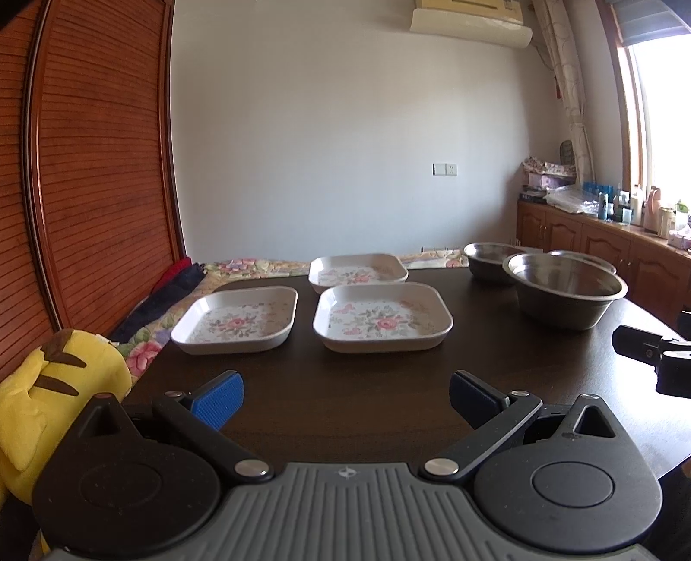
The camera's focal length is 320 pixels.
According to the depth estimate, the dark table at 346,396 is 10.2 inches from the camera.
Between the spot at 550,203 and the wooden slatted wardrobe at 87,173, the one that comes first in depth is the wooden slatted wardrobe at 87,173.
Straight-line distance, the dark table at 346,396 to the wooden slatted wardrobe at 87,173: 37.1 inches.
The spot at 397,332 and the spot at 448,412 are 5.2 inches apart.
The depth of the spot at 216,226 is 83.7 inches.
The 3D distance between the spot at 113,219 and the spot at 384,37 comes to 78.8 inches.
